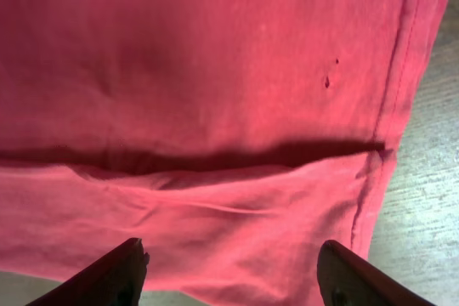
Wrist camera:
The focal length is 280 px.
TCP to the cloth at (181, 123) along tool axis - 0.08 m.
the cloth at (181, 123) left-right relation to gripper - Left.
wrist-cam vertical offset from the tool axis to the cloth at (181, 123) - Up 0.02 m.
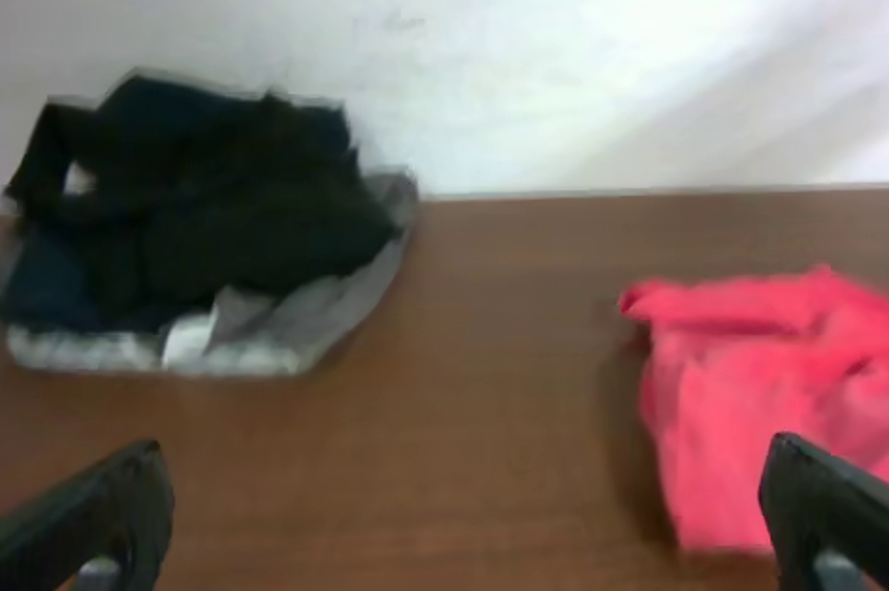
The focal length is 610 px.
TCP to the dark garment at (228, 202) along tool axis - 0.33 m.
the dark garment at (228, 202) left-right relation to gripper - Left.
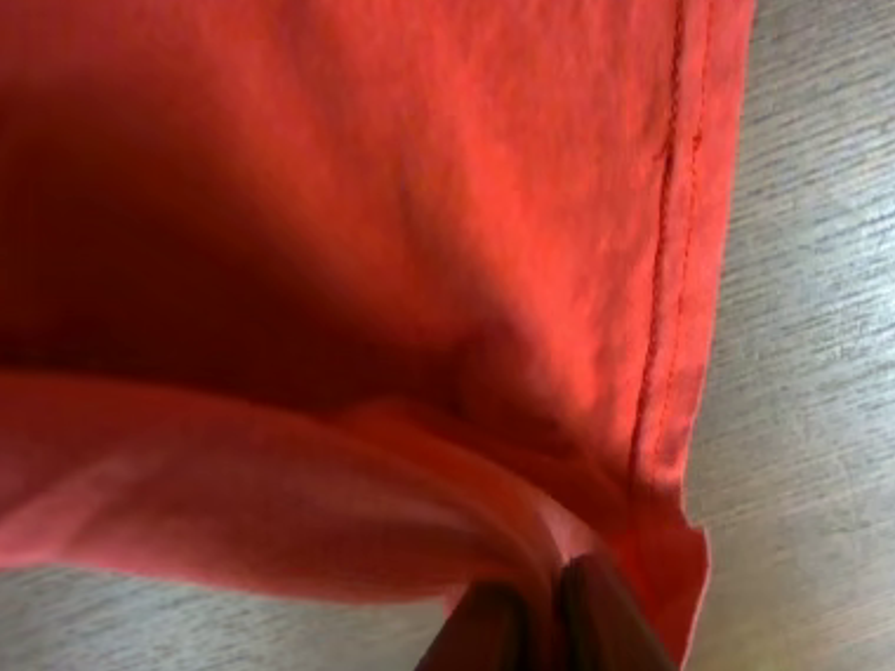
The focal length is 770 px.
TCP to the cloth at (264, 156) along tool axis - 0.08 m.
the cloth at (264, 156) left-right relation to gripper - Left.
